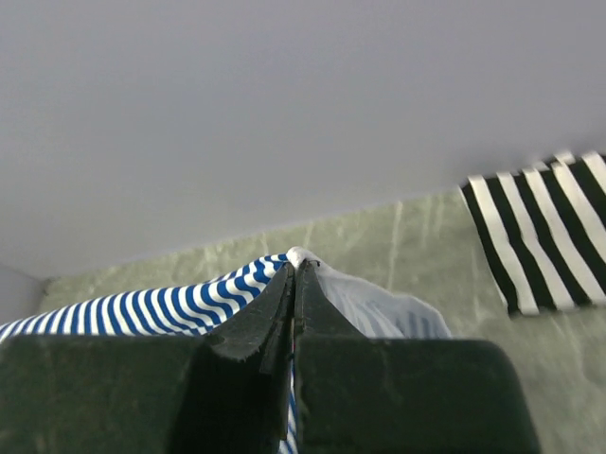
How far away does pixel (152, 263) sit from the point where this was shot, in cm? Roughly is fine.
73
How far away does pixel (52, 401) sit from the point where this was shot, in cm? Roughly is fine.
3
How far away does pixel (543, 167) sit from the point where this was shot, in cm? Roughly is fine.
52
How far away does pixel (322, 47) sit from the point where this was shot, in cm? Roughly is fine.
36
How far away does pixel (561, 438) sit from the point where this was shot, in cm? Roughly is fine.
39
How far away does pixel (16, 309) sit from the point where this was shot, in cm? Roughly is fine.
80
